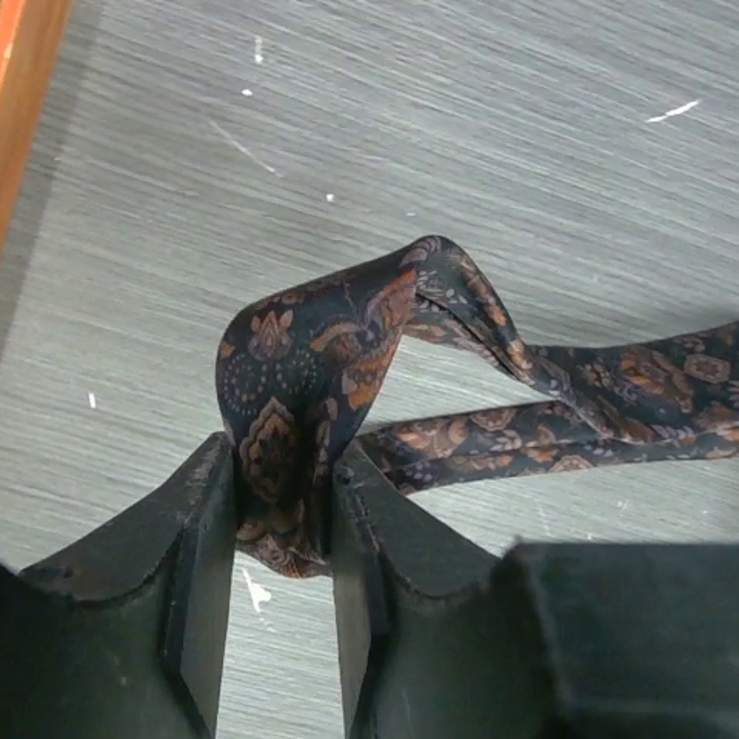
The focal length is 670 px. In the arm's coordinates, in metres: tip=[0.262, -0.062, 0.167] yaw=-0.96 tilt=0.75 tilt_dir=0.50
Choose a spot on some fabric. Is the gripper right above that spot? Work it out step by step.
Fabric: pixel (715, 393)
Spot straight below the gripper: (279, 453)
Error right in the picture ~ 0.202 m
Error up in the picture ~ -0.010 m (measured parallel to the ground, though from here the point appears above the landing spot)
Picture right, in the arm's axes = (cos(yaw), sin(yaw)) = (cos(-0.96), sin(-0.96)) = (0.574, -0.819)
Picture up, in the arm's axes = (-sin(yaw), cos(yaw)) = (0.819, 0.574)
Move = error right * picture right + error up * picture up = 0.202 * (0.574, -0.819) + (-0.010) * (0.819, 0.574) = (0.108, -0.171) m
Goal = tip + move = (0.262, -0.062) + (0.108, -0.171) = (0.370, -0.233) m
Distance to move = sqrt(0.108**2 + (-0.171)**2) = 0.202 m
Lined up (within 0.02 m)? 0.202 >= 0.02, so no
